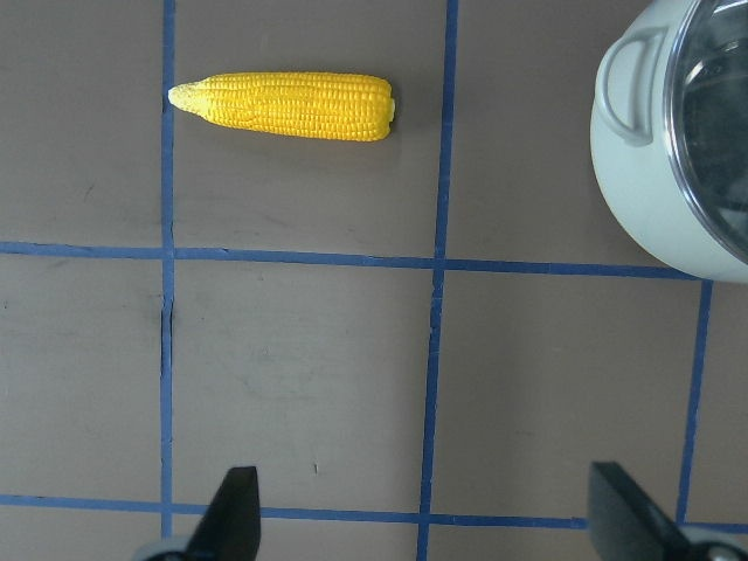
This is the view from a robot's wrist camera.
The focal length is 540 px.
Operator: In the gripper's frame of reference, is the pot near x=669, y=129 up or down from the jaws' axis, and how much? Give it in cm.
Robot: up: 13.3
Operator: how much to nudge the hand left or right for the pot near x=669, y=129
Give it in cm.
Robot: right: 16.6
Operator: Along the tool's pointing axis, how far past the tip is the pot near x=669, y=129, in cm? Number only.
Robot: 18.4
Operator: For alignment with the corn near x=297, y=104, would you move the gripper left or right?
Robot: left
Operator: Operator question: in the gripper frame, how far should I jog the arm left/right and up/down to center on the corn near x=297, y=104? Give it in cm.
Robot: left: 7.4; up: 16.7
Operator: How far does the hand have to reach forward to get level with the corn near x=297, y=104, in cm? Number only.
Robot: 27.8
